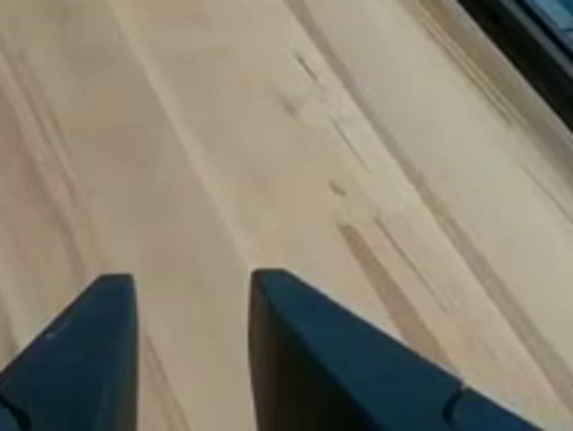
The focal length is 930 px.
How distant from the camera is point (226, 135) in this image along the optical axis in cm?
38.7

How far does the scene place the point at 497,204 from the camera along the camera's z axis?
407 mm

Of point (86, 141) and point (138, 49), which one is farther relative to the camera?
point (138, 49)

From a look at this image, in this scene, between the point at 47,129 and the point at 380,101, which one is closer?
the point at 47,129

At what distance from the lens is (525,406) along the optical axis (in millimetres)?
347

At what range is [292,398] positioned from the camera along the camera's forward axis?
0.089 metres

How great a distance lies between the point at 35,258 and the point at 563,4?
1.979 meters

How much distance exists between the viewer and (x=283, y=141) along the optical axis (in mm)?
394

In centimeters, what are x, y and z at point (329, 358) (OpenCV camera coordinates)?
(0.3, 1.2, 8.2)

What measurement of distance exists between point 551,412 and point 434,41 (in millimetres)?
195

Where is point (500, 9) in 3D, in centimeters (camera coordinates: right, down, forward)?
(10.4, -10.3, 48.0)

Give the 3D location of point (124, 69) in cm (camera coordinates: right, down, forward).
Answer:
(-7.1, -6.3, 39.3)

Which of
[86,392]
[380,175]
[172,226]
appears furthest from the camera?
[380,175]

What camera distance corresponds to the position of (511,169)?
16.67 inches

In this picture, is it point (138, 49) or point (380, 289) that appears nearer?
point (380, 289)

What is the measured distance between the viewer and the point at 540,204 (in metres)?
0.414

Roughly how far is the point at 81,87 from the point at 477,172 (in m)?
0.173

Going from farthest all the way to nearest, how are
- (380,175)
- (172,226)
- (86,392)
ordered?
1. (380,175)
2. (172,226)
3. (86,392)

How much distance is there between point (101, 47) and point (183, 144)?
63 millimetres

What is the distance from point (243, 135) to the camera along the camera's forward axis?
1.278 ft

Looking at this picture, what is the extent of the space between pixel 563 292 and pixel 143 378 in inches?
6.82

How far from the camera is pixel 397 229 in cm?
38.2

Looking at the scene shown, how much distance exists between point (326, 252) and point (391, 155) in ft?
0.216
